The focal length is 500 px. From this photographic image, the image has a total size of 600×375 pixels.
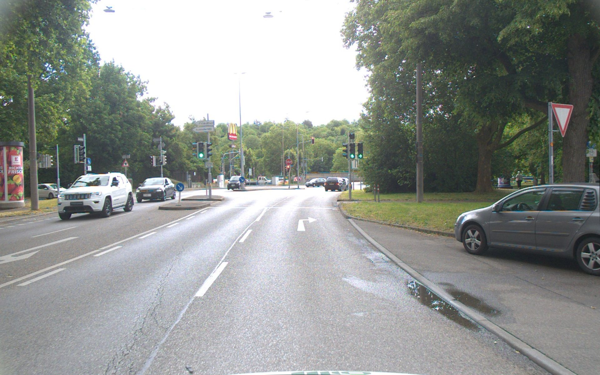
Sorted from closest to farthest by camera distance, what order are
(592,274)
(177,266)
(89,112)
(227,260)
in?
(592,274) → (177,266) → (227,260) → (89,112)

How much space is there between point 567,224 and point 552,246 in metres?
0.48

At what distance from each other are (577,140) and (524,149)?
39007 millimetres

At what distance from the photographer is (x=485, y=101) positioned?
55.4 ft

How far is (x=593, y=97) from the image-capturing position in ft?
55.9

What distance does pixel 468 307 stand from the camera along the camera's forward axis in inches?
247

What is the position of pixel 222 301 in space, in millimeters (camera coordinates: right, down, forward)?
(-1109, 1492, 6757)

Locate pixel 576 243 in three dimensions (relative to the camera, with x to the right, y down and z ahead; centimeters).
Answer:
(470, 97, 874)

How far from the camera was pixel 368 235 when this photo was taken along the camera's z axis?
13691 millimetres

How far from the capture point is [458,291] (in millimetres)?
7171

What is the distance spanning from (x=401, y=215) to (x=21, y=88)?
3053cm

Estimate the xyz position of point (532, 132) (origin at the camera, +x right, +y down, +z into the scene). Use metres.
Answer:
(21.84, -4.72, 48.31)

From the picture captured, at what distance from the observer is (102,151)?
60.4 meters

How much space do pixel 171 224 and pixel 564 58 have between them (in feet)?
48.2

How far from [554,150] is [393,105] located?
18399mm

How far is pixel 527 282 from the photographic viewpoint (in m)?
7.81

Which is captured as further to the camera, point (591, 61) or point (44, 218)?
point (44, 218)

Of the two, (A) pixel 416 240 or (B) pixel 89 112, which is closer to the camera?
(A) pixel 416 240

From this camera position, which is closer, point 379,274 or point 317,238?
point 379,274

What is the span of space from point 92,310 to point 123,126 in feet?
186

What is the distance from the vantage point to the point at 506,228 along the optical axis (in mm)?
9715

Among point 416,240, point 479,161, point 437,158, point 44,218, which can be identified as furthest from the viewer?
point 437,158

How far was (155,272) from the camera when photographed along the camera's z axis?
8.57m
